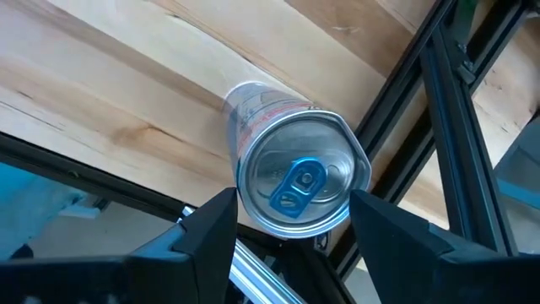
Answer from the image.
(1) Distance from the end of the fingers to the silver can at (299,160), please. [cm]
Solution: Approximately 1.8 centimetres.
